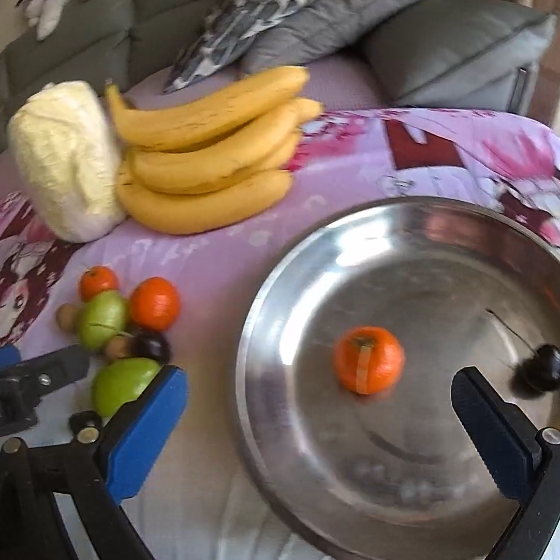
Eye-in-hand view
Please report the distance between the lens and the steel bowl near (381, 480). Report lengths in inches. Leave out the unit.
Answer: 5.7
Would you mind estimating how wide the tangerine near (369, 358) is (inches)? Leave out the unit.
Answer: 1.5
